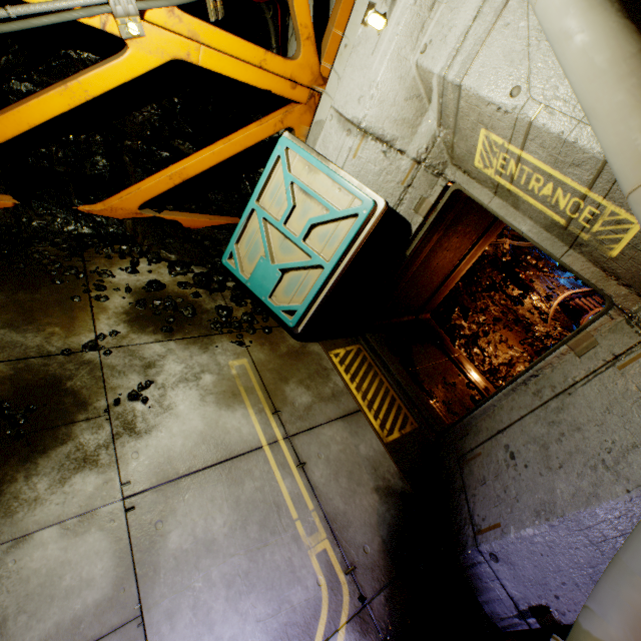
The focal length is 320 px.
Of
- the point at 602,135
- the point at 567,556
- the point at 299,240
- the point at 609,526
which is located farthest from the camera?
the point at 299,240

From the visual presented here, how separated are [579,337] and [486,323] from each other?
4.20 m

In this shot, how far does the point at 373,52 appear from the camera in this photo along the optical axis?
3.31 metres

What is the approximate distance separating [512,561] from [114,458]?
3.43 meters

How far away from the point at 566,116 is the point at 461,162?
1132 millimetres

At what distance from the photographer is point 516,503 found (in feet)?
9.02

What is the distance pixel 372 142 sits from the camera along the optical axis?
362cm

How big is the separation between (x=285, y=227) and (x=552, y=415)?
337 cm

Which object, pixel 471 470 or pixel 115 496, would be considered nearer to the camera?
pixel 115 496

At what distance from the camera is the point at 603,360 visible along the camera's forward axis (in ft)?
8.24

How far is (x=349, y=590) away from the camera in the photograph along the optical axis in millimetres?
2639

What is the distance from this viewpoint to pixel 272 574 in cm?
251

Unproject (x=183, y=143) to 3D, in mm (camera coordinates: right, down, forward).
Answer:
(-2234, -2889, 5238)

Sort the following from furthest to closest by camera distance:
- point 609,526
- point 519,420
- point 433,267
1. point 433,267
2. point 519,420
3. point 609,526

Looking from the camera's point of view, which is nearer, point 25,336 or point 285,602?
point 285,602

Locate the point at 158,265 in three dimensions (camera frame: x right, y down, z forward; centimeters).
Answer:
(-221, -75, 439)

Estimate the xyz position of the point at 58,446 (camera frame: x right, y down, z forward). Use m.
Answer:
(-2.08, 1.00, 2.55)

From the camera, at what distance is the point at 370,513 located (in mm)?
3152

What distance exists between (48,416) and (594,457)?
14.0 feet

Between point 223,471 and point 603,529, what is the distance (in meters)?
2.89

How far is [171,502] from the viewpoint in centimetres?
258

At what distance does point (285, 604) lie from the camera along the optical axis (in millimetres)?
2418

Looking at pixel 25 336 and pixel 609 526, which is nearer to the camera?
pixel 609 526
